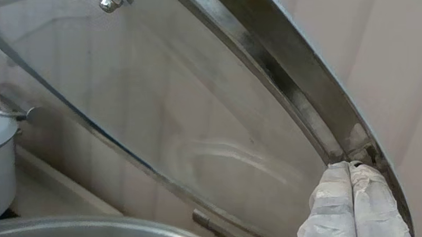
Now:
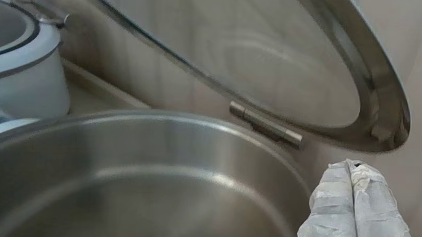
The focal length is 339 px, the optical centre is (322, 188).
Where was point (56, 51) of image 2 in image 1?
[8, 144]
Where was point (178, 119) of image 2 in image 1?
[129, 226]
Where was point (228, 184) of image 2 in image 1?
out of view
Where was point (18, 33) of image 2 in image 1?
out of view
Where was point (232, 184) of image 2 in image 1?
out of view
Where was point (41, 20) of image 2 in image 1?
out of view
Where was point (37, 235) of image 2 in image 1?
out of view
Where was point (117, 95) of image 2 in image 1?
[72, 191]
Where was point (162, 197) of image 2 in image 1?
out of view
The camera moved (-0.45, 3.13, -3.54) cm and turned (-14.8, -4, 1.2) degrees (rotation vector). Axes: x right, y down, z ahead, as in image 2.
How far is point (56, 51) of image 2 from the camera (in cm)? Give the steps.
In image 1: (8, 144)
Lens distortion: too large to triangulate
Depth by eye ≈ 44.0 cm
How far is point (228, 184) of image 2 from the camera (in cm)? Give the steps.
In image 1: out of view, so can't triangulate
Depth by eye ≈ 41.1 cm
